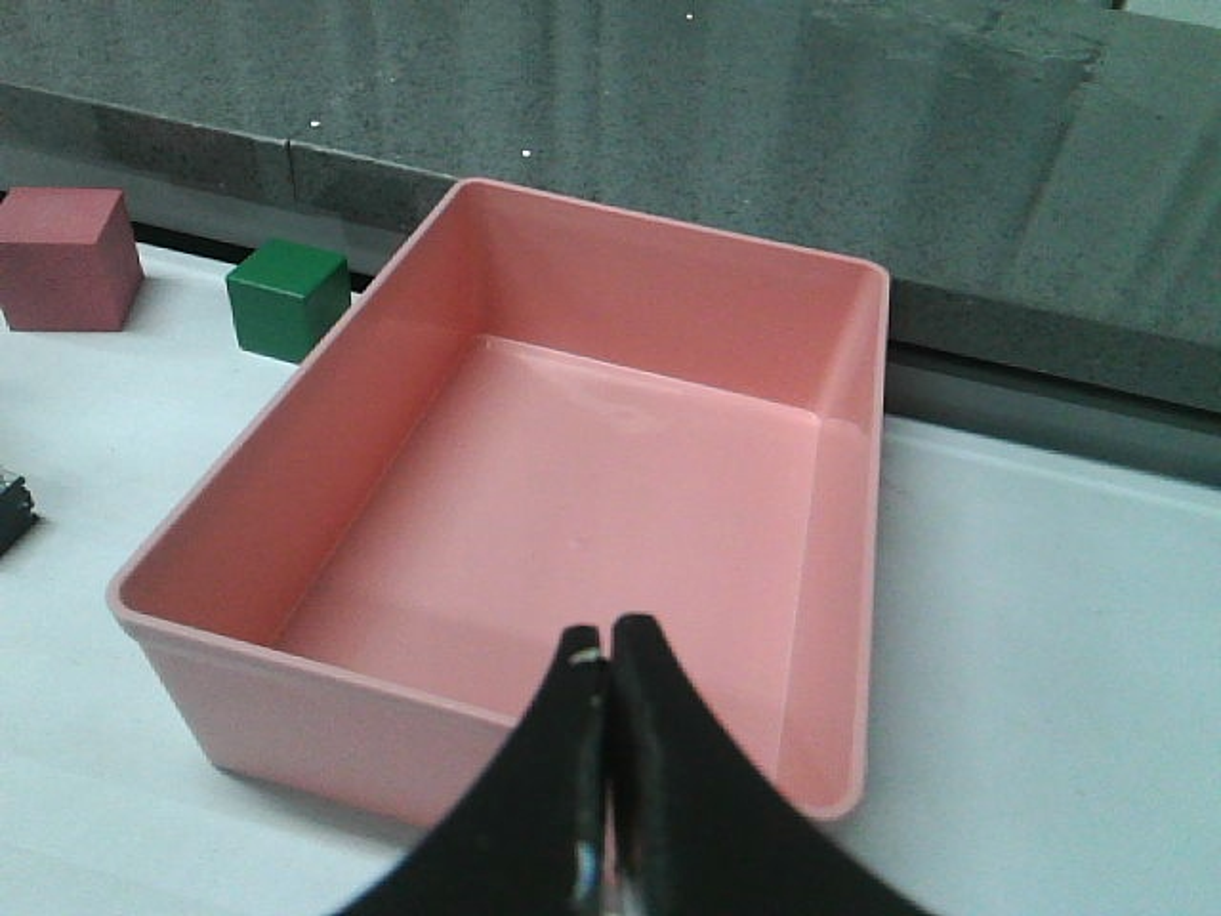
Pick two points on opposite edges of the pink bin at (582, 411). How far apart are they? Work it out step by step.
True size ≈ 25.1 cm
Edges: (195, 488), (875, 523)
Size in pixels = √((875 - 195)² + (523 - 488)²) = 681 px
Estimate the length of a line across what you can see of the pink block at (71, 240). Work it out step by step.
True size ≈ 8.0 cm
Edges: (71, 189), (71, 329)
Size in pixels = 329 - 189 = 140 px
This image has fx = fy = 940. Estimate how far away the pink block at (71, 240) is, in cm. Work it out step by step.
Depth = focal length × true size / size in pixels = 940 × 8.0 / 140 = 53.7 cm
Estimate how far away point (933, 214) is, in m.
0.573
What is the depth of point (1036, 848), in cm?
37.6
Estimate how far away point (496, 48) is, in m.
0.694
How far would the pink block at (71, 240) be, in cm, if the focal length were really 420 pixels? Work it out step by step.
Depth = focal length × true size / size in pixels = 420 × 8.0 / 140 = 24.0 cm
